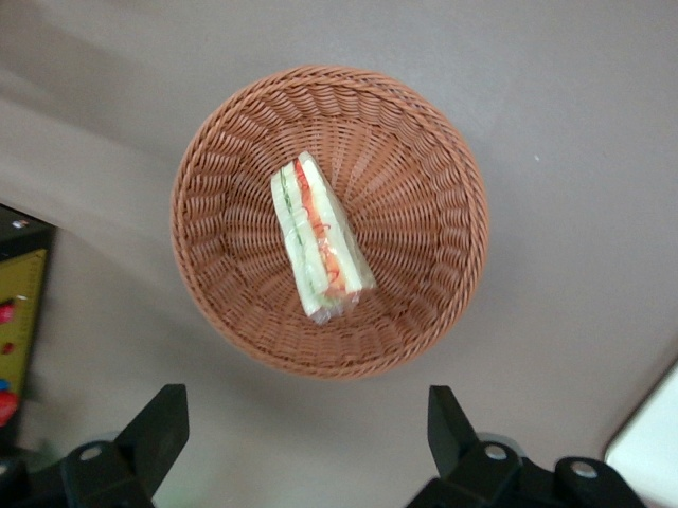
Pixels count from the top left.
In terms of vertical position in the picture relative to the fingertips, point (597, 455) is further down.
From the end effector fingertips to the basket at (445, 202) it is 27.7 cm.
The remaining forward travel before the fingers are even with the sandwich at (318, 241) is 17.8 cm.
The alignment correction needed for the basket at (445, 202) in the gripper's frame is 11.3 cm to the right and 6.7 cm up.
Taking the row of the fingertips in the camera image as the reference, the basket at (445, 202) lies above it.
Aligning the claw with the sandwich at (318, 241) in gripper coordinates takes 0.6 cm to the left and 3.8 cm up.
